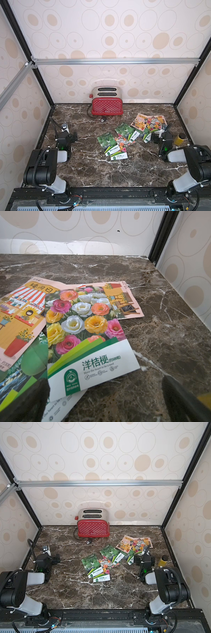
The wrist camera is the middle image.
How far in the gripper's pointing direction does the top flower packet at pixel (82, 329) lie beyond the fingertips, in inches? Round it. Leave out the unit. 4
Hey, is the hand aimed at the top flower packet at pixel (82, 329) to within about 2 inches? yep
